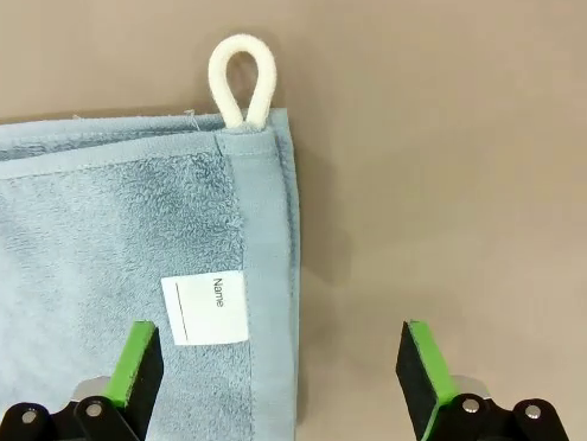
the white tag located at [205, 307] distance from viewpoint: 17.7 centimetres.
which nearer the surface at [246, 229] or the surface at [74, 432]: The surface at [74, 432].
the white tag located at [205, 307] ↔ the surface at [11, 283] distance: 9.8 centimetres.
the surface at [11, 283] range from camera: 17.3 centimetres.
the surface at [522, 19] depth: 13.3 centimetres.
